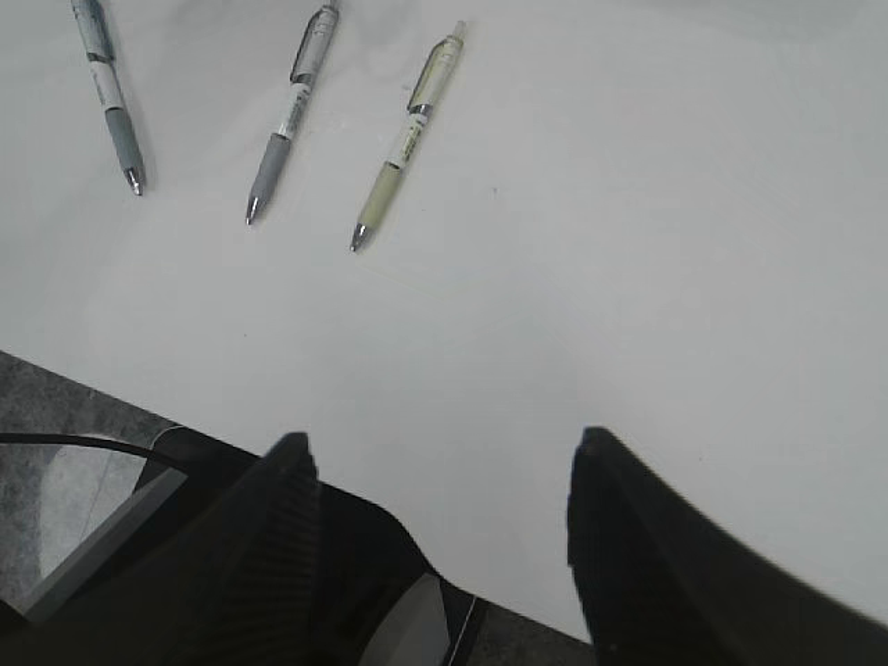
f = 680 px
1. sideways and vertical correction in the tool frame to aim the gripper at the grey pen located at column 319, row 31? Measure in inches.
2.6 to the left; 2.1 up
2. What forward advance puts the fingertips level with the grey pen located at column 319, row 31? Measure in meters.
0.342
